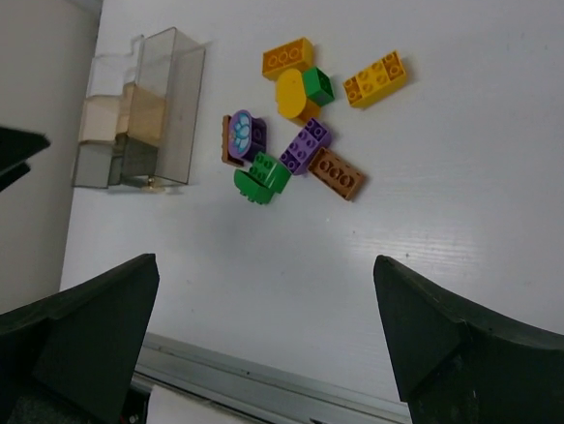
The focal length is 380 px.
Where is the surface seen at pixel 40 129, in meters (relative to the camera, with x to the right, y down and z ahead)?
(-0.506, -0.173, 0.784)

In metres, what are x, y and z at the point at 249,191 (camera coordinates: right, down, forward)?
(-0.039, -0.025, 0.454)

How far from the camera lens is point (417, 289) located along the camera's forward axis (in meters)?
0.104

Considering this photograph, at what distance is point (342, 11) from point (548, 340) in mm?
464

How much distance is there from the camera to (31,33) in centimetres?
78.1

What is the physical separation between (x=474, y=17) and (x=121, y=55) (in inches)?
24.82

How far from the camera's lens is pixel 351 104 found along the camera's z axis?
1.325 ft

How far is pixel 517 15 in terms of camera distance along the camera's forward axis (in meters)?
0.336

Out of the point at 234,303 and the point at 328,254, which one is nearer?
the point at 328,254

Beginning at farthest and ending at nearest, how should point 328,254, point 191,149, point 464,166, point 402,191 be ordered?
point 191,149 → point 328,254 → point 402,191 → point 464,166

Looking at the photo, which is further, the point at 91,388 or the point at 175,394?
the point at 175,394

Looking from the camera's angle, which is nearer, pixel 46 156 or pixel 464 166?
pixel 464 166

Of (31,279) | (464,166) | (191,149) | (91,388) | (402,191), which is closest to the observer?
(91,388)

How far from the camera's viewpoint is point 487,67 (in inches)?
13.57

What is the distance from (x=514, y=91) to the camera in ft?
1.077

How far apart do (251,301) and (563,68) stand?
384 mm

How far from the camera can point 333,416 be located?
38.9cm

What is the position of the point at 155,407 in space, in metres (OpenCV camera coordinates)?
(-0.177, 0.273, 0.523)

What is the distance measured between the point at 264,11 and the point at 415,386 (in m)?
0.544

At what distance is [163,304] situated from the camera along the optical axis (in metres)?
0.561

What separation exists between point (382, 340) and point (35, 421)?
0.331 metres

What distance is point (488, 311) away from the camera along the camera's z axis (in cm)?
8.8
